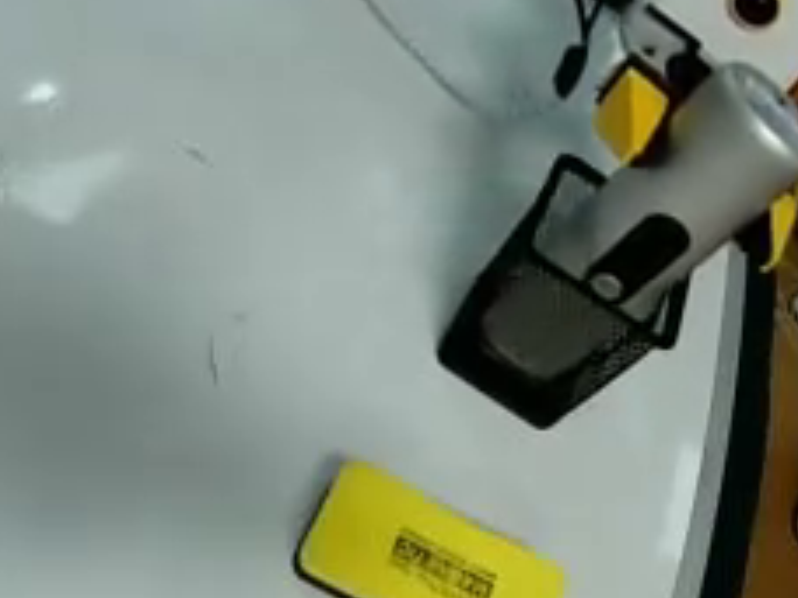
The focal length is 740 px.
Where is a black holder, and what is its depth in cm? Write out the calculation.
Position in the image: (533, 337)
Edge pixels: (497, 254), (646, 353)
Apparent size = sqrt((646 - 497)**2 + (353 - 254)**2) = 179 px
Actual size ~ 7.5 cm
Distance from the camera = focal length * actual size / apparent size = 740 * 7.5 / 179 = 31.0 cm
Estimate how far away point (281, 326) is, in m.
0.348
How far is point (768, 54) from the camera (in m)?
0.275
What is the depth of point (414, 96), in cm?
45.0
